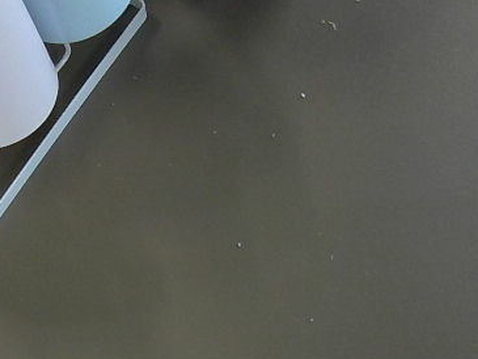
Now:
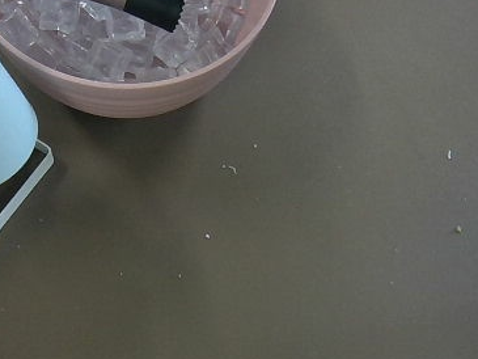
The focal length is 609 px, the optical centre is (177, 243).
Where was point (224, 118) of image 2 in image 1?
out of view
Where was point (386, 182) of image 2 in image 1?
out of view
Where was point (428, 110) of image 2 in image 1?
out of view
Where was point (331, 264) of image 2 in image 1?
[433, 125]
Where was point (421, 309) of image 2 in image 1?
out of view
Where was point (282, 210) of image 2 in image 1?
[383, 68]
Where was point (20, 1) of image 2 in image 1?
out of view
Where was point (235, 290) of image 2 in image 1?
[329, 150]
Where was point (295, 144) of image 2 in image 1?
out of view
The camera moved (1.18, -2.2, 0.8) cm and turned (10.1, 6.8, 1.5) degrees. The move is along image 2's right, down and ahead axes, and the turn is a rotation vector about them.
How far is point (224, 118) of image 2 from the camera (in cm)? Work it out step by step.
Same point in image 1: out of view, so can't triangulate
Estimated depth ≈ 45.4 cm
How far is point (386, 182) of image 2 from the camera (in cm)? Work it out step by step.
Same point in image 1: out of view, so can't triangulate
Estimated depth ≈ 44.4 cm
